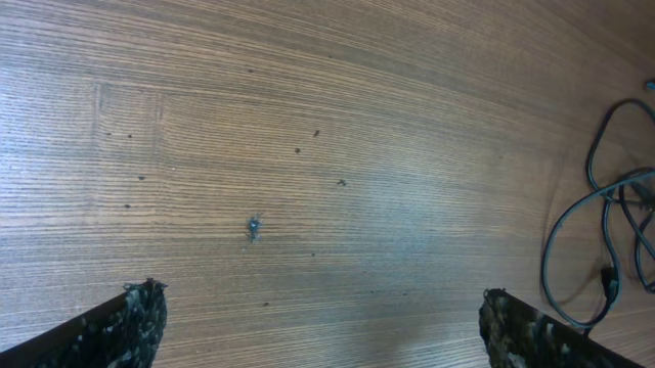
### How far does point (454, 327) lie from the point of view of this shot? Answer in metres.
0.367 metres

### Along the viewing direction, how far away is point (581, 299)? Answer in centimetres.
46.9 centimetres

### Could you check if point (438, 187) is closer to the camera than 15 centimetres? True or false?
False

